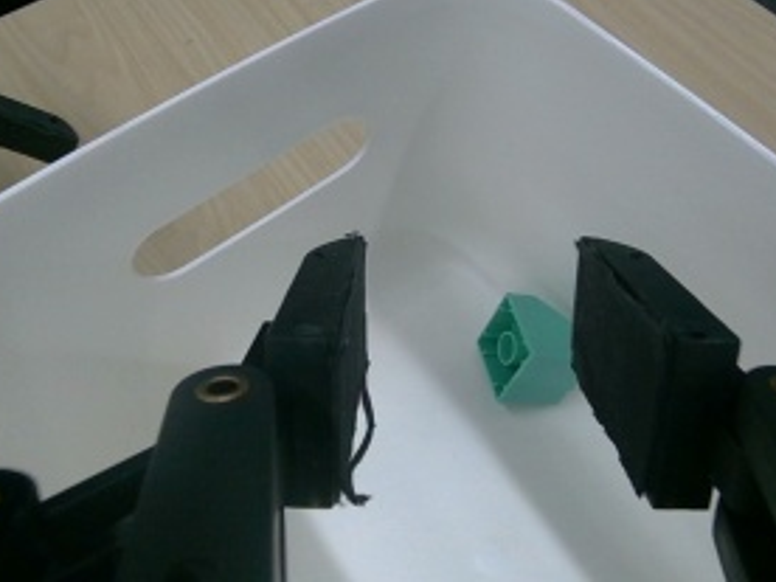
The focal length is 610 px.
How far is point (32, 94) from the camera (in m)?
0.343
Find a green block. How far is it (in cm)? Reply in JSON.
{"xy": [524, 341], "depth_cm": 23.6}
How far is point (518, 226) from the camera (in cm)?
23.6
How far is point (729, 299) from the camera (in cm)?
17.5
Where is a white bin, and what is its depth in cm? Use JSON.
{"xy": [541, 144], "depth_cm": 20.0}
